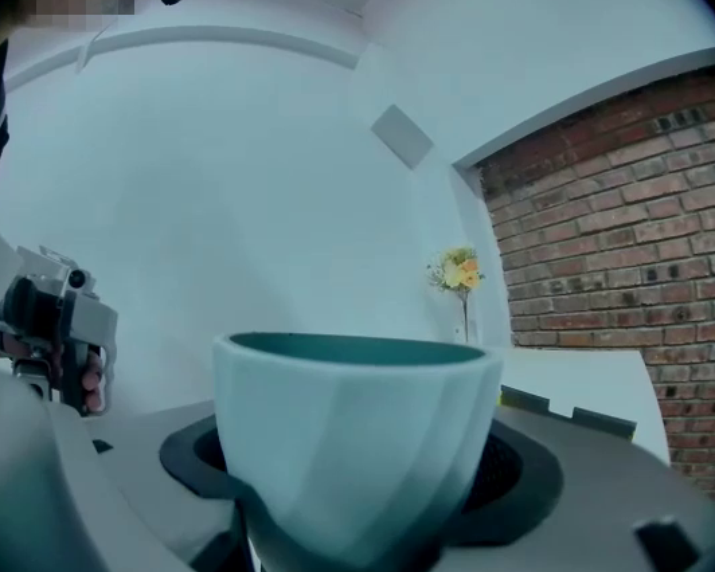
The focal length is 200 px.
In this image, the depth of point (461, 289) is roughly 49.4 cm.
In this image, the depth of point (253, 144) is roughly 46.8 cm.
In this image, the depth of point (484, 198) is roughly 68.4 cm.
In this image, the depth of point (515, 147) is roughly 53.2 cm.
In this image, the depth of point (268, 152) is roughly 48.6 cm.
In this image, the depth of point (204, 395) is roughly 35.0 cm.
